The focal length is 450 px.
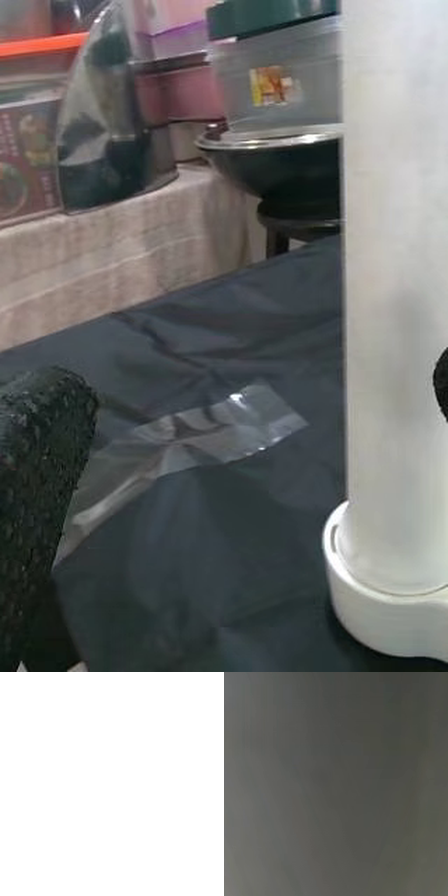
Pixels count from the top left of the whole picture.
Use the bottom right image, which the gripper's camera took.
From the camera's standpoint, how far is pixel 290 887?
54mm

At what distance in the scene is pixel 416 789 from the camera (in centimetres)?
5.1

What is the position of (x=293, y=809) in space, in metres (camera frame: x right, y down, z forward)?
(-0.005, 0.003, 0.052)

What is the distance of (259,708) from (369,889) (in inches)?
0.97

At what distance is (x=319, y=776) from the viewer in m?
0.051

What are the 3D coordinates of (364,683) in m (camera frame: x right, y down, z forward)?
(0.003, -0.010, 0.048)

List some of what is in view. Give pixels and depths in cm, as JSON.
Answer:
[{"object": "leg", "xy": [381, 797], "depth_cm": 5.1}]

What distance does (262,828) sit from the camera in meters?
0.053

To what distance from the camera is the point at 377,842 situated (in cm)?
5.2

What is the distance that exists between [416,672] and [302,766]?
0.61 inches

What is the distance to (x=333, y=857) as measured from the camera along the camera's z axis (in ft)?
0.174

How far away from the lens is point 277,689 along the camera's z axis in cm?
4.9

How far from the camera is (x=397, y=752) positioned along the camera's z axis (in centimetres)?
5.0
